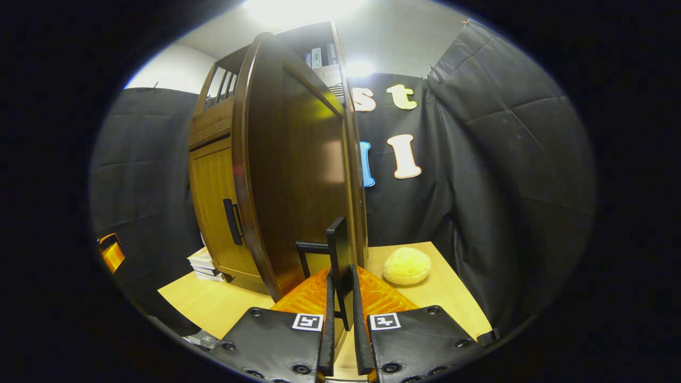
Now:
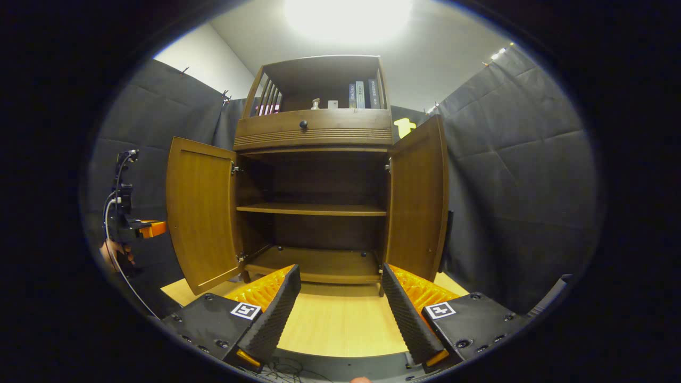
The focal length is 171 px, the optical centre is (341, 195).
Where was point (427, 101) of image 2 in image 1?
[422, 66]
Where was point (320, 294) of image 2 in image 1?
hidden
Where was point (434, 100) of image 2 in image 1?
[428, 64]
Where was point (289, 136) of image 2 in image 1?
[225, 125]
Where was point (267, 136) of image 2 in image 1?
[210, 129]
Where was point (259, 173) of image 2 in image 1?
hidden
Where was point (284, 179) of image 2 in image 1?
hidden
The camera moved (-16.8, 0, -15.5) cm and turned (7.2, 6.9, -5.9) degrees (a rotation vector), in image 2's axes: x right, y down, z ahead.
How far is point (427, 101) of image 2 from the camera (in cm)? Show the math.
Same point in image 1: (422, 66)
Lens distortion: too large to triangulate
Estimated depth ≈ 133.0 cm
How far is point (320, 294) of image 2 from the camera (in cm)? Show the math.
Same point in image 1: hidden, so can't triangulate
Estimated depth ≈ 53.4 cm
